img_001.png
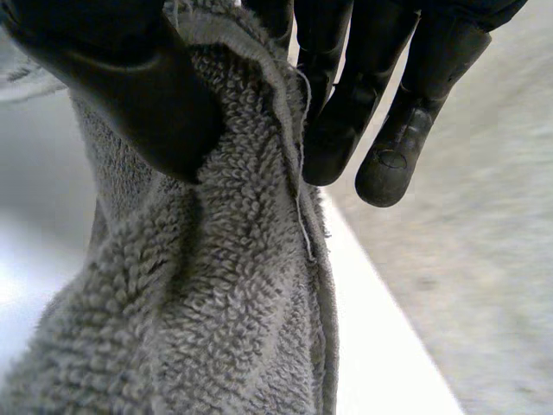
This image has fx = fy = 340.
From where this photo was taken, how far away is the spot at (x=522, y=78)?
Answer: 54.2cm
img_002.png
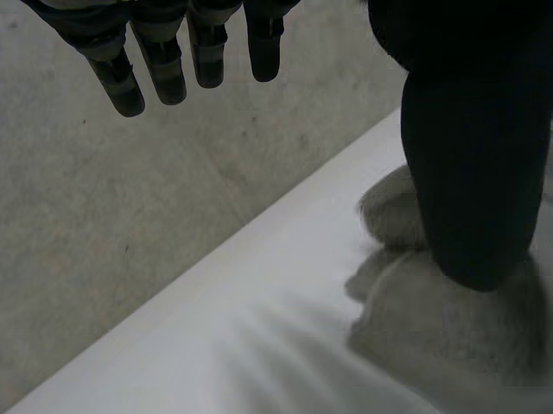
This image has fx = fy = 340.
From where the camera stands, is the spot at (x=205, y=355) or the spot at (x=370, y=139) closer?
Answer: the spot at (x=205, y=355)
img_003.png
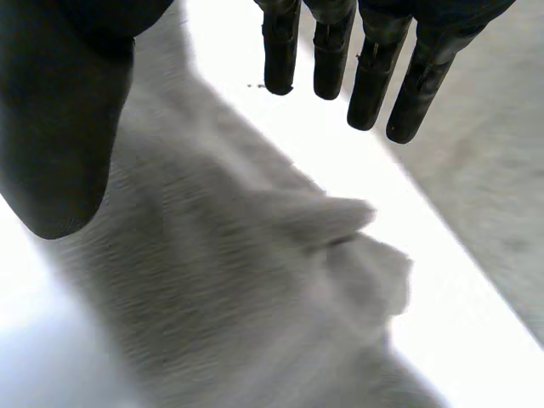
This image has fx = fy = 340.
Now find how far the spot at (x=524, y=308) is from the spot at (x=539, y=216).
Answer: 15.9cm
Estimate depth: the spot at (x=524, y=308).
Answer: 56.0cm
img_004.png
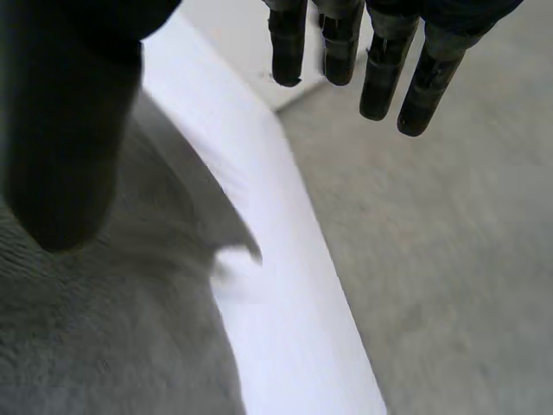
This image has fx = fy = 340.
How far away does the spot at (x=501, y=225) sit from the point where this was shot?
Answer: 57.7cm
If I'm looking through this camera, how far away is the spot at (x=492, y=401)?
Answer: 50.8cm
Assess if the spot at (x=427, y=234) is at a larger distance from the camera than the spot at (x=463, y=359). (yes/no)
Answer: yes
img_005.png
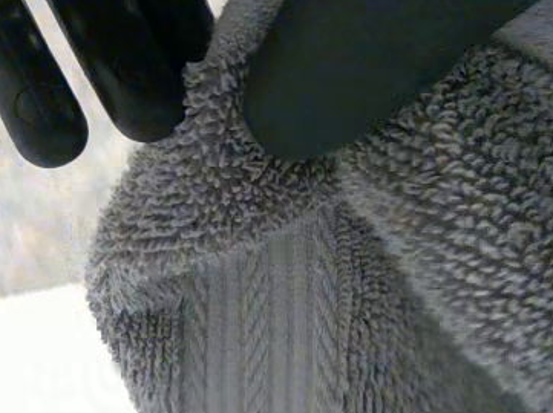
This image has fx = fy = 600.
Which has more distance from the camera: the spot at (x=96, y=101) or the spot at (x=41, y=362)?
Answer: the spot at (x=96, y=101)
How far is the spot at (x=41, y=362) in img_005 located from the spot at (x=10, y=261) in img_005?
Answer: 18.5cm
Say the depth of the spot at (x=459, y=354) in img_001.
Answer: 57.3cm
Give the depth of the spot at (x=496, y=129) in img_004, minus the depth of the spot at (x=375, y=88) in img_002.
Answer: -20.6cm
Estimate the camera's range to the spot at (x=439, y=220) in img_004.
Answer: 63.2cm
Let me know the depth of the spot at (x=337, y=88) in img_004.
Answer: 86.2cm
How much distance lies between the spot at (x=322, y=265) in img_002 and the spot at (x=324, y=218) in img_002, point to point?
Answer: 12.7cm
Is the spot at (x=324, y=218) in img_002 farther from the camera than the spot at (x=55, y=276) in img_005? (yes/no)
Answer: no
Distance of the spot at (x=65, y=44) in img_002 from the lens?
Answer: 56.1cm
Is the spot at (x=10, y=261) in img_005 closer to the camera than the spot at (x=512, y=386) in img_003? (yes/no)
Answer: no
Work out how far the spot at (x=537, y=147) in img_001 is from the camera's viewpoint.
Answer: 52.6cm
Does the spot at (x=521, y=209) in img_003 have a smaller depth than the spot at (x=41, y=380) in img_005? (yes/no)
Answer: no
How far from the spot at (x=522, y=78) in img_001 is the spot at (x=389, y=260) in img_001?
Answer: 37.3cm
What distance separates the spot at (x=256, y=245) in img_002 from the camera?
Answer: 54.7cm
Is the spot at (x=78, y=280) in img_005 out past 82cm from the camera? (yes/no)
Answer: no
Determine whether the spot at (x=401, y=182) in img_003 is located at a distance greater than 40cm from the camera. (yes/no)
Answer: yes
